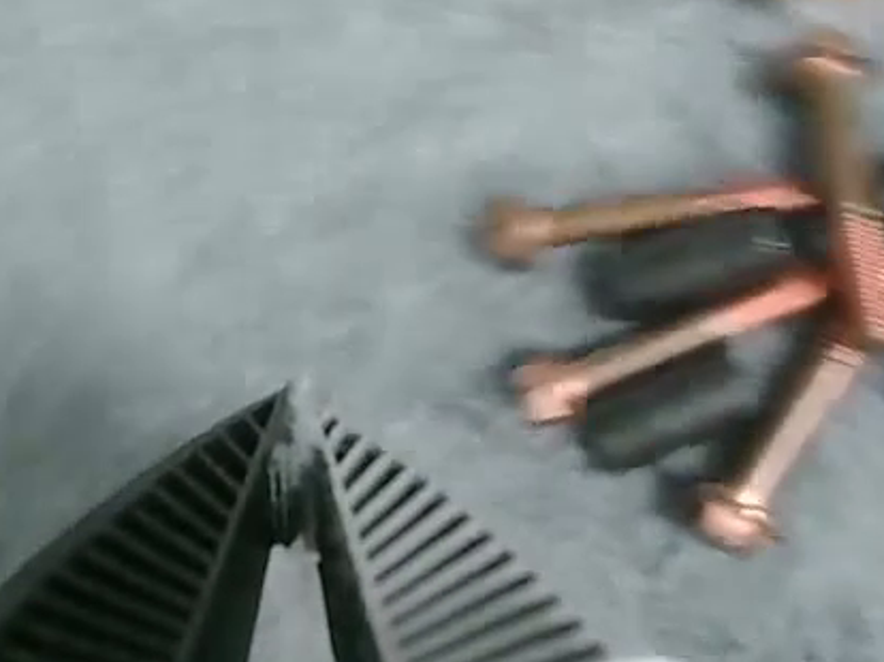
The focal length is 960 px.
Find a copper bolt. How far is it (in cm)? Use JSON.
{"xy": [554, 389], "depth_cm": 21.7}
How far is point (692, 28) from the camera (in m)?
0.242
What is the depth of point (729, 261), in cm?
21.0
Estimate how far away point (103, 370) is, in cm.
27.2
